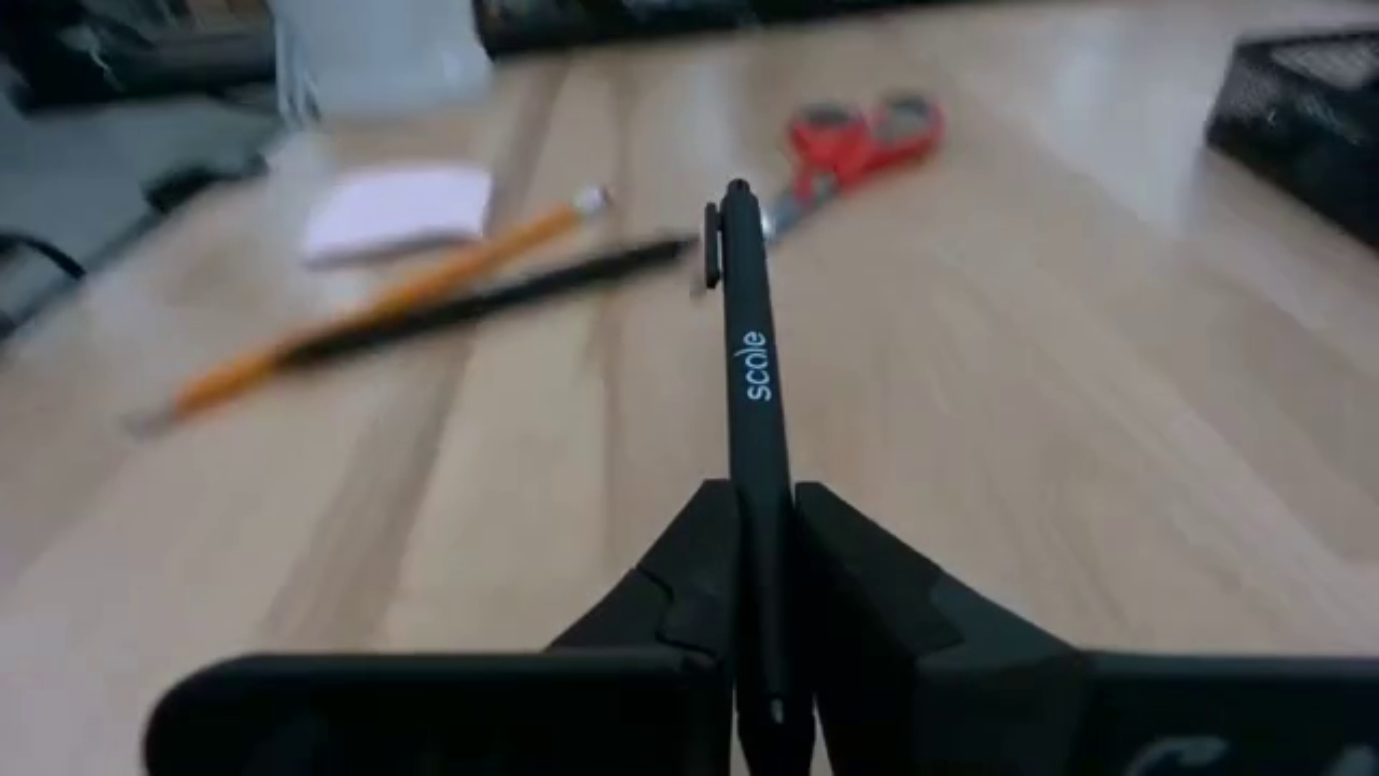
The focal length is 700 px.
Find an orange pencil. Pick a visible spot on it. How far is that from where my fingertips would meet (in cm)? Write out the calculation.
Where the fingertips would meet: at (760, 510), depth ≈ 10.9 cm
Orange pencil: at (246, 369), depth ≈ 21.8 cm
Ahead = object depth - fingertip depth = 21.8 - 10.9 = 10.9 cm
Right of the fingertips ≈ -15.1 cm
Down from the fingertips ≈ -2.5 cm
Straight-line distance = √(ahead² + right² + down²) = √(10.9² + (-15.1)² + (-2.5)²) = 18.8 cm
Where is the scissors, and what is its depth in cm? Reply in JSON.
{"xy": [850, 141], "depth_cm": 31.4}
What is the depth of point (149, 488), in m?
0.182
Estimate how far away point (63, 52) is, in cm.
55.3
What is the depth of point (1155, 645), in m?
0.122
